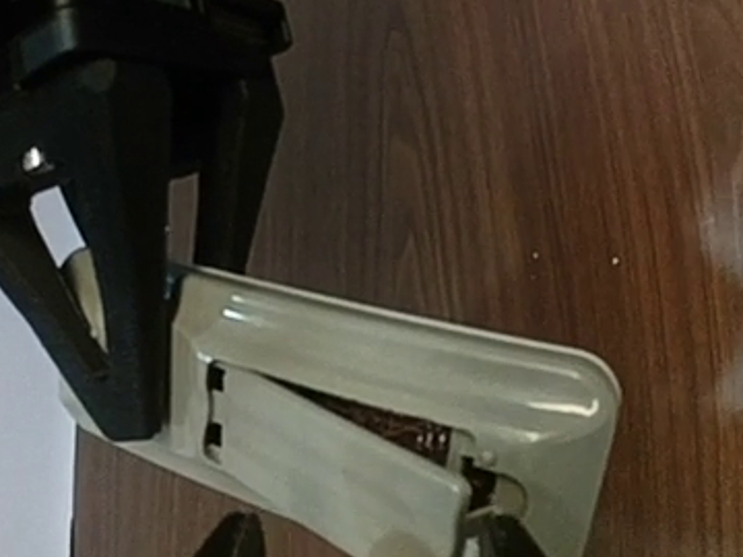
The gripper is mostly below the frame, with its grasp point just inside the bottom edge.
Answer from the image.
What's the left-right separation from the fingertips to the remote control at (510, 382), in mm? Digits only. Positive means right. 24
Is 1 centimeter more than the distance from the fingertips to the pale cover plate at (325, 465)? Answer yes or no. No.
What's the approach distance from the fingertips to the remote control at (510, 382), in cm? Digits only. 2.6
